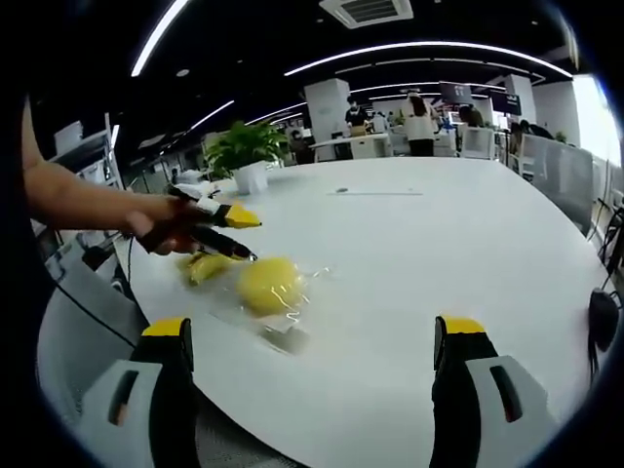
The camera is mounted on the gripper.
Prompt: Range to the yellow silicone block at (269, 285) (centimetres)?
Response: 23.7cm

Prompt: Range to the spot at (439, 194) (centimetres)?
Response: 46.1cm

Prompt: Range to the spot at (290, 349) (centimetres)?
Response: 19.2cm

Prompt: Range to the spot at (144, 245) (centimetres)?
Response: 23.6cm

Prompt: Range to the spot at (281, 252) (centimetres)?
Response: 37.9cm

Prompt: Range to the spot at (329, 128) (centimetres)?
Response: 522.3cm

Prompt: What's the camera's distance to the spot at (407, 385) (centimetres)?
Response: 12.6cm

Prompt: Depth reading at the spot at (420, 301) (centimetres)?
Response: 20.7cm

